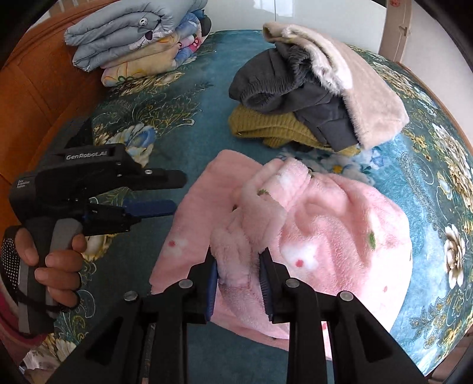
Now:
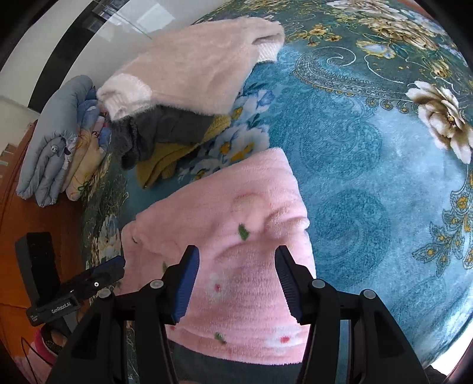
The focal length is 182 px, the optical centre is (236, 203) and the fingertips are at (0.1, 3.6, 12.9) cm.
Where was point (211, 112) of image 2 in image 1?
[364, 142]
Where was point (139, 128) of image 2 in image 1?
[300, 89]
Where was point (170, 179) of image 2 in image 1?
[268, 148]
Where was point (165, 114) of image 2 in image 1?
[329, 104]
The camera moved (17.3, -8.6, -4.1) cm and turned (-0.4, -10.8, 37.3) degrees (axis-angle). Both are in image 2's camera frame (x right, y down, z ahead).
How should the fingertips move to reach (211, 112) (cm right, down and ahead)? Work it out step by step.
Match in image 1: (364, 142)
Lens distortion: too large to triangulate
Depth by eye ~ 23.2 cm
Right of the camera ~ -3.5 cm
Down from the camera ~ -12.7 cm
From the fingertips = (right, down, depth) - fingertips = (-3.5, -12.7, 23.2) - (0.1, 3.6, 12.9) = (-3.6, -16.3, 10.3) cm
Between the fingers? no
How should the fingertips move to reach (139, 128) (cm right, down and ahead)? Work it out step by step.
Match in image 1: (300, 89)
Lens distortion: too large to triangulate
Depth by eye ~ 25.5 cm
Right of the camera ~ -16.3 cm
Down from the camera ~ -12.5 cm
From the fingertips = (right, down, depth) - fingertips = (-16.3, -12.5, 25.5) - (0.1, 3.6, 12.9) = (-16.4, -16.1, 12.6) cm
Between the fingers? no
